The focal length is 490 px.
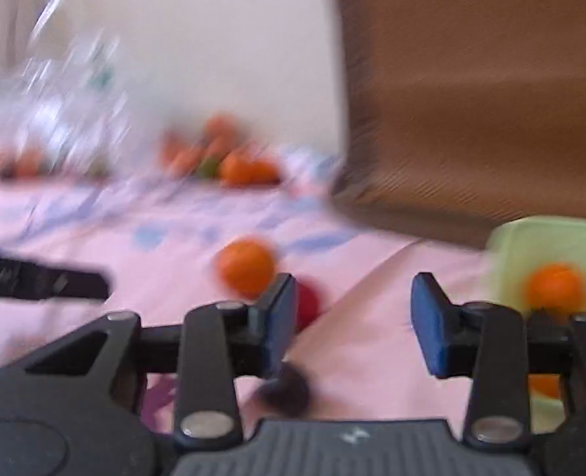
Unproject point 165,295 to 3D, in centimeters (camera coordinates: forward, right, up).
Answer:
(32.1, -8.6, -3.9)

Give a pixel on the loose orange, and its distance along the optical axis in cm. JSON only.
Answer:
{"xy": [245, 266], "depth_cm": 29.9}

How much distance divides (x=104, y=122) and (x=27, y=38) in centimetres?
44.7

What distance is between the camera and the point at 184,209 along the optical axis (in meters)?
0.451

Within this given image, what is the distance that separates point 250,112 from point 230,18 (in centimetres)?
11.5

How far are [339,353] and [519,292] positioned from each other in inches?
4.18

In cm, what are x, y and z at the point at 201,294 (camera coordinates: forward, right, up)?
(32.3, -6.1, -3.8)

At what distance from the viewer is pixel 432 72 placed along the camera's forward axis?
411 millimetres

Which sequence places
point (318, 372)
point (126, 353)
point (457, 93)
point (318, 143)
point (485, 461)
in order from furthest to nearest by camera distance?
point (318, 143) > point (457, 93) > point (318, 372) > point (126, 353) > point (485, 461)

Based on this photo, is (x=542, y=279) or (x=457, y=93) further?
(x=457, y=93)

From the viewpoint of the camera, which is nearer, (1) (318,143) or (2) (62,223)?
(2) (62,223)

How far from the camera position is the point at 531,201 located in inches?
15.30

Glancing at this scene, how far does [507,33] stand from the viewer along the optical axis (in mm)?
355

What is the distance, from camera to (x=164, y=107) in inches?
22.89

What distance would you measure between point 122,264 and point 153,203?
119mm

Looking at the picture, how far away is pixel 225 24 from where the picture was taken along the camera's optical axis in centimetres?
53.5

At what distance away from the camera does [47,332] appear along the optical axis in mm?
280

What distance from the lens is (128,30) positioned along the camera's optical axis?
0.632m
